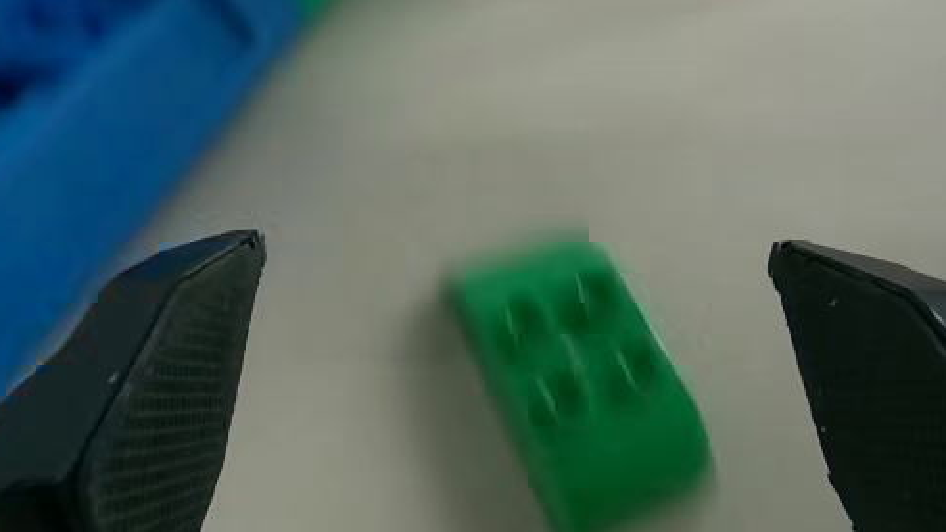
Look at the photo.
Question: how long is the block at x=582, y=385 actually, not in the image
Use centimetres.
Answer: 5.7

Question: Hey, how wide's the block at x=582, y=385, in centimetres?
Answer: 3.4

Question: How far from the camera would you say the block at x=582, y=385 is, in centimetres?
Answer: 14.1

